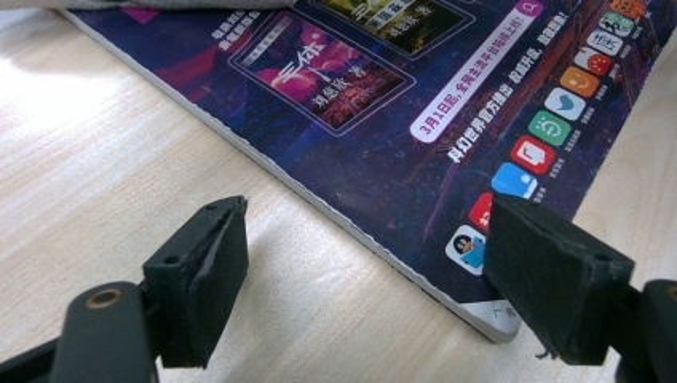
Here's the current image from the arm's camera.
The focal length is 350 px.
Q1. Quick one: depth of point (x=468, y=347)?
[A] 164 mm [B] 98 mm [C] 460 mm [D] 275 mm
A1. [B]

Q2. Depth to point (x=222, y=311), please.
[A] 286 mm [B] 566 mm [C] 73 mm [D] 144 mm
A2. [C]

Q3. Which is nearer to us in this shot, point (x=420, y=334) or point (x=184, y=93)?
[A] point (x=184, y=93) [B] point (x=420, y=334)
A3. [B]

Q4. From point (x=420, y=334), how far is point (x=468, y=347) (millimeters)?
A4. 14 mm.

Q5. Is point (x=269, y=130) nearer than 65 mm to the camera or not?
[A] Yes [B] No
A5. [B]

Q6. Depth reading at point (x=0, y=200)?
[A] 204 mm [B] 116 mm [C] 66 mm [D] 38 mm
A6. [B]

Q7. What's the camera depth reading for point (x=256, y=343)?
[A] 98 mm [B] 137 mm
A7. [A]

